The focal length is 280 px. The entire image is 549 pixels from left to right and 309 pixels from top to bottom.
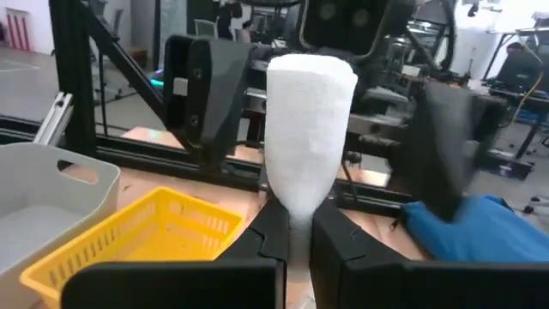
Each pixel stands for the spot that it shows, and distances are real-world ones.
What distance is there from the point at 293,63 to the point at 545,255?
15.98 inches

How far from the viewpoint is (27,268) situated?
20.7 cm

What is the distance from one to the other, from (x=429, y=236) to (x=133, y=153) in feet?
1.574

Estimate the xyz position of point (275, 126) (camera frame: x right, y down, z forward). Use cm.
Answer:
(0.1, -1.0, 8.9)

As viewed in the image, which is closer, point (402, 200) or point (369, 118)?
point (369, 118)

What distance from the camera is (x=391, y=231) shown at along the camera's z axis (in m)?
0.422

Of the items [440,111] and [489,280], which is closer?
[489,280]

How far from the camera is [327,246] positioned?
0.071m

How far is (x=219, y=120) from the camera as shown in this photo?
0.101 metres

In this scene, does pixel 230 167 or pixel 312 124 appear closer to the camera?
pixel 312 124

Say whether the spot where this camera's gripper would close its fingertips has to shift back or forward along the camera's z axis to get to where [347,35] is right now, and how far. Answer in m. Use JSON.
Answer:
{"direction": "forward", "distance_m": 0.049}

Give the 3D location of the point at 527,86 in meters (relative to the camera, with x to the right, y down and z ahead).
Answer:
(3.068, -0.841, 3.295)

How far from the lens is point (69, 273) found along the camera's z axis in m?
0.220

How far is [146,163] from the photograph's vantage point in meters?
0.450

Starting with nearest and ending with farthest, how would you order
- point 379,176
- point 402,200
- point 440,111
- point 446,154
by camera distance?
1. point 446,154
2. point 440,111
3. point 402,200
4. point 379,176

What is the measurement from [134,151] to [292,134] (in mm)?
462

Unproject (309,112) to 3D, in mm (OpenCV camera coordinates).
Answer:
(11, -13, 84)

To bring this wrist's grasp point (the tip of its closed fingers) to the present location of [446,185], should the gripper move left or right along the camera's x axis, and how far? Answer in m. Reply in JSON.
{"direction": "right", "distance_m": 0.044}

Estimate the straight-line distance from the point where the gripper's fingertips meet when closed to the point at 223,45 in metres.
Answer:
0.080

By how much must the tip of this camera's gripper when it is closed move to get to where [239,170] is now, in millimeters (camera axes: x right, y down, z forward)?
(-66, 6, 366)

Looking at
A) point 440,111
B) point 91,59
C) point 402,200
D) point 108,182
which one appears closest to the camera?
point 440,111

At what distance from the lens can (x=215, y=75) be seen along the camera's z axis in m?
0.112

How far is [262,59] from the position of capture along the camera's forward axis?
15.5 centimetres

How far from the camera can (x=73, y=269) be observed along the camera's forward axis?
0.224 m

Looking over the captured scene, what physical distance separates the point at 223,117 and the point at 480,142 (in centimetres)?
12.9

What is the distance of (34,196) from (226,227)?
22.7 centimetres
